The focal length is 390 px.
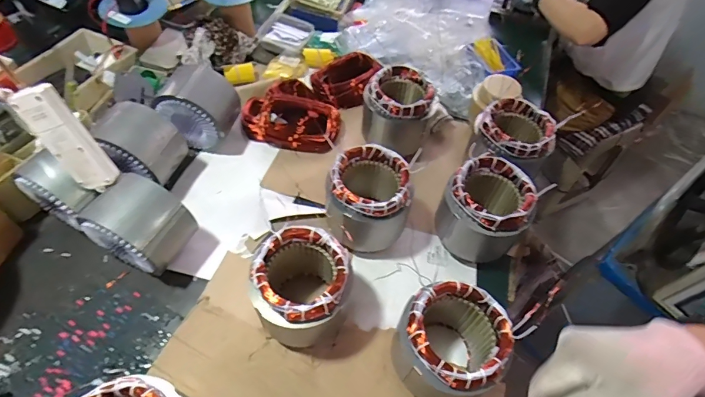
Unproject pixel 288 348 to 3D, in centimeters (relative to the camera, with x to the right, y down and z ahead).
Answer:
(-10.7, 25.2, 66.2)

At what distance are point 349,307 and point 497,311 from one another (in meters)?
0.26

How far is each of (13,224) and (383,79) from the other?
78.2cm

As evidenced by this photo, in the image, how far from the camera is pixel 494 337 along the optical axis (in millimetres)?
559

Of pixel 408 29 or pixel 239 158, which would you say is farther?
pixel 408 29

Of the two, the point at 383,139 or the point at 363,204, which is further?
the point at 383,139

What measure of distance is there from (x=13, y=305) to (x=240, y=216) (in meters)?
0.41

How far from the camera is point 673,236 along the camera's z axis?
864 mm

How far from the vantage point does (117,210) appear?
2.036ft

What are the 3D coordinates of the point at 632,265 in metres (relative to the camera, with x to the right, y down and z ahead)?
(0.668, 0.159, 0.938)

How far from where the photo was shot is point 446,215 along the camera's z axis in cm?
73.4

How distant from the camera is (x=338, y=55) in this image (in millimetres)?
1096

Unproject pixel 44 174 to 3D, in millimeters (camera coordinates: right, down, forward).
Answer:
(-552, -44, 705)

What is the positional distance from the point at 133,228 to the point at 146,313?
17.4cm

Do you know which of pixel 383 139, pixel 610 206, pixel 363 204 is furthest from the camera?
pixel 610 206

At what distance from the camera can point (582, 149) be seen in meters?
1.53

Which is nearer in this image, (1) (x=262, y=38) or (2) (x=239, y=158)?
(2) (x=239, y=158)

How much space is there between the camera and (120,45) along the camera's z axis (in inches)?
40.04

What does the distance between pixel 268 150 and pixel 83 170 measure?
0.37 m

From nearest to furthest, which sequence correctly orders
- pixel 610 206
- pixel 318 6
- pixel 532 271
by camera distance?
1. pixel 318 6
2. pixel 532 271
3. pixel 610 206

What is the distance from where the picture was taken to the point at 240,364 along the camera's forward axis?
64.6 cm

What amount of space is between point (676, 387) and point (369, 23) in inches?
44.62

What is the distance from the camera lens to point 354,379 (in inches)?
25.48
